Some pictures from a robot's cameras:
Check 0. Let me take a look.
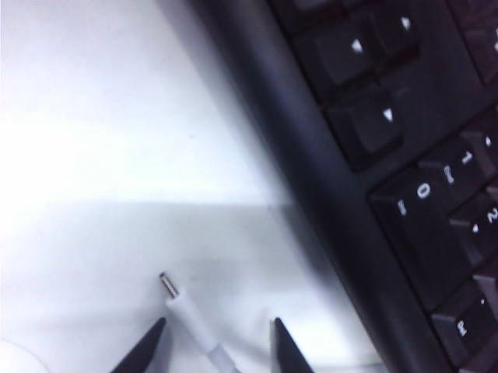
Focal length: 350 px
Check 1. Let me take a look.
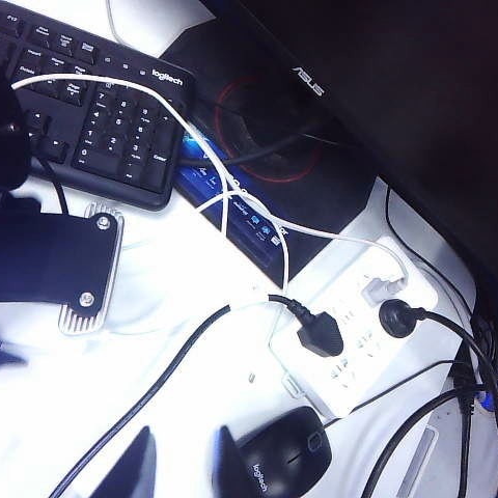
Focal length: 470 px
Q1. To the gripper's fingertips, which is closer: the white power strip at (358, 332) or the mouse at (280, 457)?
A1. the mouse

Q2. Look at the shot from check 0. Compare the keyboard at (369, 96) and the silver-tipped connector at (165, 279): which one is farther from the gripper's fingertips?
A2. the keyboard

